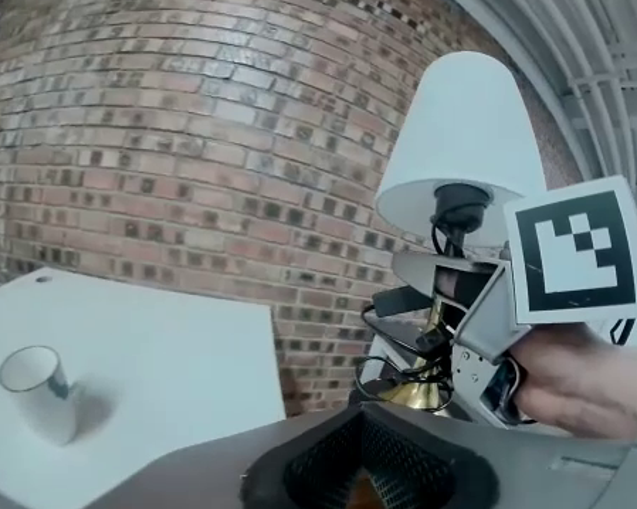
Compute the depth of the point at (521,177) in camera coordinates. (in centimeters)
about 9.7 cm
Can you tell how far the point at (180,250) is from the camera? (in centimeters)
about 58.1 cm
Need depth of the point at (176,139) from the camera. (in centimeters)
about 52.8 cm
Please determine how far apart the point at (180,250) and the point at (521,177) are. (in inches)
about 27.8 in
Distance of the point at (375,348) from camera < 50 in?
yes
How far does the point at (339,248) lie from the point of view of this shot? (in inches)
about 27.2 in
